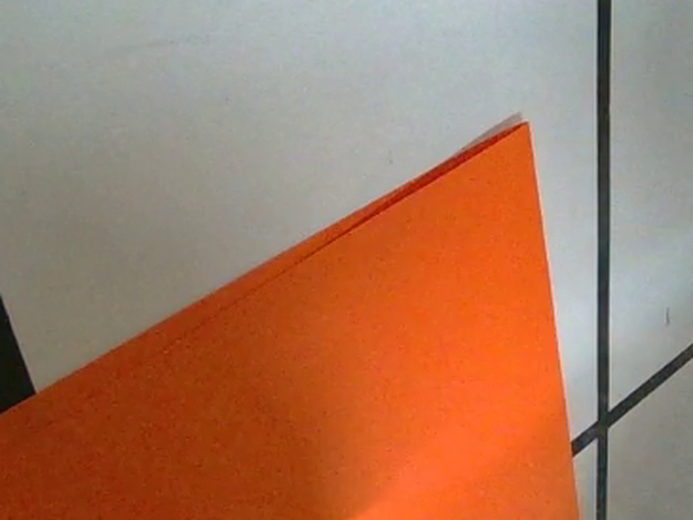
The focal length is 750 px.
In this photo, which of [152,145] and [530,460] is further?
[530,460]

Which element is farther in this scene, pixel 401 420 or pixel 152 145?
pixel 401 420

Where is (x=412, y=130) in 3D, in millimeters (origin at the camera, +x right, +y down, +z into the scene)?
(8, -16, 97)

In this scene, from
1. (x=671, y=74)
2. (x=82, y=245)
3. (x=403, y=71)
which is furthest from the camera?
(x=671, y=74)

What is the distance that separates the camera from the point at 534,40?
0.111 m

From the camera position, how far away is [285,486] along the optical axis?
92 mm

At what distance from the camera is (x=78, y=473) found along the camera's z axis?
73mm

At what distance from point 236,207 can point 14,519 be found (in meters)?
0.038

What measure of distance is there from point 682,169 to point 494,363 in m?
0.062

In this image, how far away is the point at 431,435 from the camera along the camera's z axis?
0.110 metres

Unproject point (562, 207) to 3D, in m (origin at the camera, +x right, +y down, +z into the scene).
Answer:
(0.035, -0.008, 0.123)

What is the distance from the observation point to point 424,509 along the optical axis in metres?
0.112

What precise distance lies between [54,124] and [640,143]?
104 millimetres

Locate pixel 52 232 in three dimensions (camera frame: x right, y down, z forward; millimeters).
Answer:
(-27, -2, 68)

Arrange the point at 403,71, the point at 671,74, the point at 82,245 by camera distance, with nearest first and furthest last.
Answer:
the point at 82,245 < the point at 403,71 < the point at 671,74

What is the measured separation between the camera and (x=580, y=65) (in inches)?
4.70

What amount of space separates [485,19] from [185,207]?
0.050 m

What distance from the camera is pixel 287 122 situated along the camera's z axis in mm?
84

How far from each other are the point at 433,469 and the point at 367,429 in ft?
0.059

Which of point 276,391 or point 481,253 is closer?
point 276,391

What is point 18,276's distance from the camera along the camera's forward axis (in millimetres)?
67

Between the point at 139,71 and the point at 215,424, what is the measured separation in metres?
0.038

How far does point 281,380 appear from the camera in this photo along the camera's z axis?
0.089 metres
